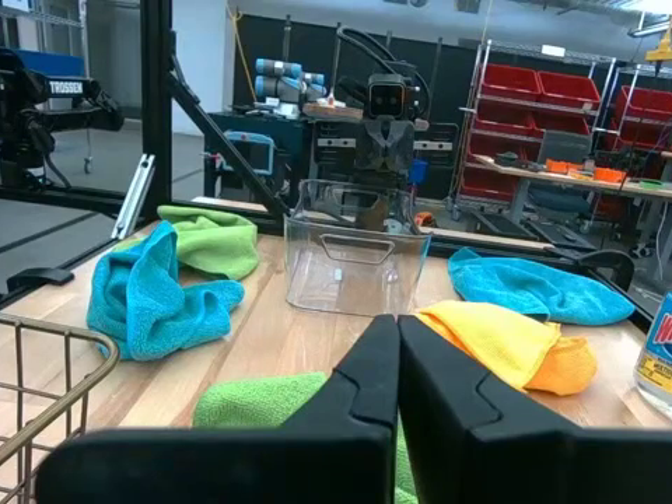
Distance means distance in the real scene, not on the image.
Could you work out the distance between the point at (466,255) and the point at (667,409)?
around 0.370 m

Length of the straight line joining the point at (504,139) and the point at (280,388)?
around 4.137 m

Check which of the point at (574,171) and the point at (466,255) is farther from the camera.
the point at (574,171)

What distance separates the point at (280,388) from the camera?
around 0.269 m

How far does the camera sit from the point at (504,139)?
around 3.959 m

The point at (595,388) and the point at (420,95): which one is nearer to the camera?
the point at (595,388)

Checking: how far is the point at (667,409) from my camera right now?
around 0.390 m

